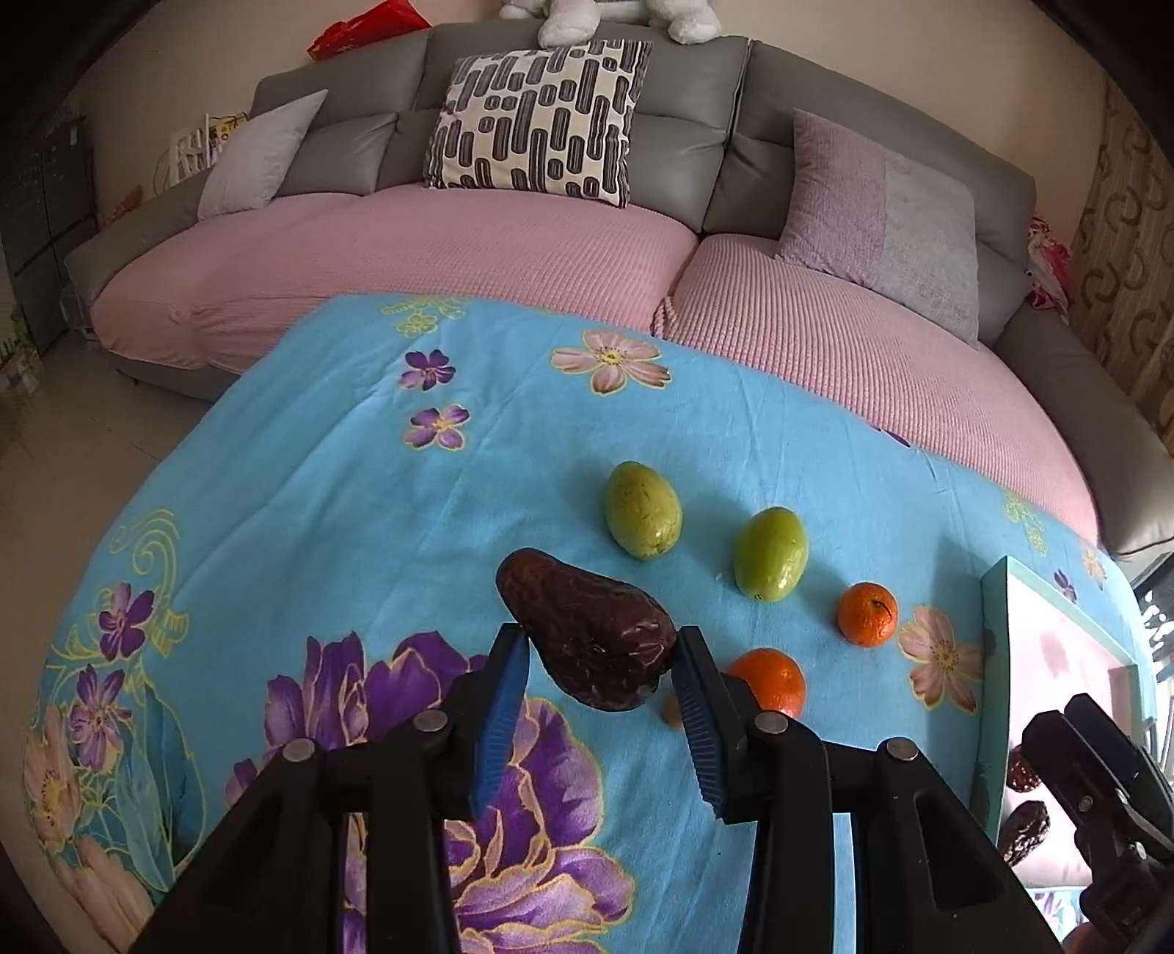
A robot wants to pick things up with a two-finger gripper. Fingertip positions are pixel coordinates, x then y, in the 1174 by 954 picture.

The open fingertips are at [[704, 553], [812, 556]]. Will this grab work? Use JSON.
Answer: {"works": true}

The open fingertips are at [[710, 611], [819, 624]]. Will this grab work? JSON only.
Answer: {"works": false, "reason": "misses"}

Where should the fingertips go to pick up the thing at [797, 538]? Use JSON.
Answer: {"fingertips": [[718, 528], [806, 600]]}

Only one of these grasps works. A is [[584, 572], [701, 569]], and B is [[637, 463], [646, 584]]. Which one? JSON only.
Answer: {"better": "B", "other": "slips"}

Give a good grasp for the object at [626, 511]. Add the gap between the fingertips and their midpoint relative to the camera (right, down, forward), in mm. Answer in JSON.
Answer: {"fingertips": [[582, 517], [690, 519]], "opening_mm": 59, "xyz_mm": [23, 0, 238]}

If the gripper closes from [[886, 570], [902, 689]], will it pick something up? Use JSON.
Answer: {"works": false, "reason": "slips"}

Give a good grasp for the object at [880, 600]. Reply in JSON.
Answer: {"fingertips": [[835, 575], [889, 661]]}

